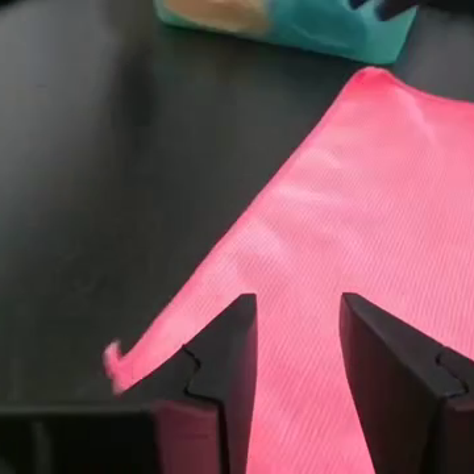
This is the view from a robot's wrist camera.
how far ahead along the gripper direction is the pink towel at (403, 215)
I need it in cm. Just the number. 13.2
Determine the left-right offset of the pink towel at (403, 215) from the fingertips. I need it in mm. right 69
